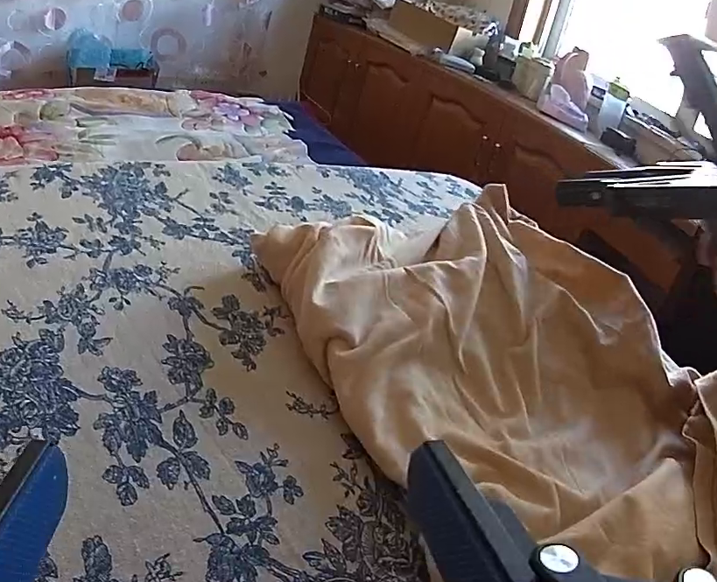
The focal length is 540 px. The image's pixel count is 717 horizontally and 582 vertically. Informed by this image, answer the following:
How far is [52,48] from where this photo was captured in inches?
63.30

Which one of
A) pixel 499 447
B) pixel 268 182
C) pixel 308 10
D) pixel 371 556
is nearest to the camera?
pixel 371 556

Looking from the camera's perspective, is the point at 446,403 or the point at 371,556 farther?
the point at 446,403

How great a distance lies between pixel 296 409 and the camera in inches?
9.48

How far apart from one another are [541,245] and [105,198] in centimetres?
29.8

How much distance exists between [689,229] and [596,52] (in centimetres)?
93.1

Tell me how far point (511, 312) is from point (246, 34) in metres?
2.065

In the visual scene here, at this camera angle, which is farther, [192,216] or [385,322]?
[192,216]

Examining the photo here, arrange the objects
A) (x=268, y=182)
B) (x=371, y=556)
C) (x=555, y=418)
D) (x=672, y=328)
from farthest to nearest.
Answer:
(x=672, y=328)
(x=268, y=182)
(x=555, y=418)
(x=371, y=556)

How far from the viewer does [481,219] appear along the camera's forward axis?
1.233 ft

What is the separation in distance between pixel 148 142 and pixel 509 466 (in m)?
1.064

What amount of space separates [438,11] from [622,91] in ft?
2.471

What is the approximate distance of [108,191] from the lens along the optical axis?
0.343m

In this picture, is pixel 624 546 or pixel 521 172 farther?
pixel 521 172

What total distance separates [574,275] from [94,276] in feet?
0.954

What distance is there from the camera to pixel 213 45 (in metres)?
1.963

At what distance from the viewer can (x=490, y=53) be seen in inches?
71.53

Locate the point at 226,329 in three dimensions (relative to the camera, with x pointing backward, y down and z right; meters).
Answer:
(-0.268, 0.019, -0.067)

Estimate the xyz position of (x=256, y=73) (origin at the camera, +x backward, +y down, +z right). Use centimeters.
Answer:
(-214.9, -93.1, -39.7)

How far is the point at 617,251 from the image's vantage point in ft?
4.295

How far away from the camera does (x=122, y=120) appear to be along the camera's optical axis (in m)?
1.124

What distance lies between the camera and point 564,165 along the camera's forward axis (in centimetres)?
139.6

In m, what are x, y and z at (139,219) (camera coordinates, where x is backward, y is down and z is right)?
(-0.325, -0.047, -0.139)
